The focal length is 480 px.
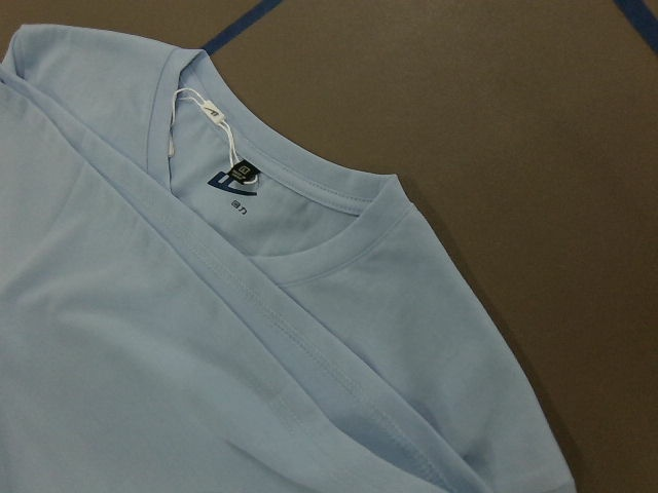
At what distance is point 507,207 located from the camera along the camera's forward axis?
243mm

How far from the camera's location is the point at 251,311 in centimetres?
28.5

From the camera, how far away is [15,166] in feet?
1.205

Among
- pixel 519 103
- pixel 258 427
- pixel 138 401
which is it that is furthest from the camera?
pixel 138 401

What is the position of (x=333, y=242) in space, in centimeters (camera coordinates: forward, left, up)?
(27.2, -0.2, 0.1)

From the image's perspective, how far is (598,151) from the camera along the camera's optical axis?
0.231 meters

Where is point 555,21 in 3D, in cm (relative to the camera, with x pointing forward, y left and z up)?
(24.5, -11.6, 11.6)

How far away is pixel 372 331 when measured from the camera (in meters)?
0.259

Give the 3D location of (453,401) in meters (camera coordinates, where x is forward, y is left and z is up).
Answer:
(0.241, -0.063, -0.079)

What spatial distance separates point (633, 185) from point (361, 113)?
144mm

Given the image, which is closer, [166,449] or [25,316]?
[166,449]

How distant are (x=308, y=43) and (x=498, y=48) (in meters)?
0.111

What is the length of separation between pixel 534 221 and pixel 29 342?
13.65 inches

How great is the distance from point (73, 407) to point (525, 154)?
0.327m

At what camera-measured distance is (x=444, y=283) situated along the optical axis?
0.814 ft

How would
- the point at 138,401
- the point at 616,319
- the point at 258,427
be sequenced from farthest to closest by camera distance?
the point at 138,401 → the point at 258,427 → the point at 616,319

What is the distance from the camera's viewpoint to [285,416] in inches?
10.74

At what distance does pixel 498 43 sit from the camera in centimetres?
25.3

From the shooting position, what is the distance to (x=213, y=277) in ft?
0.972

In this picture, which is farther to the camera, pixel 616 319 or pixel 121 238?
pixel 121 238

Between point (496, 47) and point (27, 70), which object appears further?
point (27, 70)

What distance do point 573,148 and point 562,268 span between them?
60mm

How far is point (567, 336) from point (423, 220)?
3.55 inches
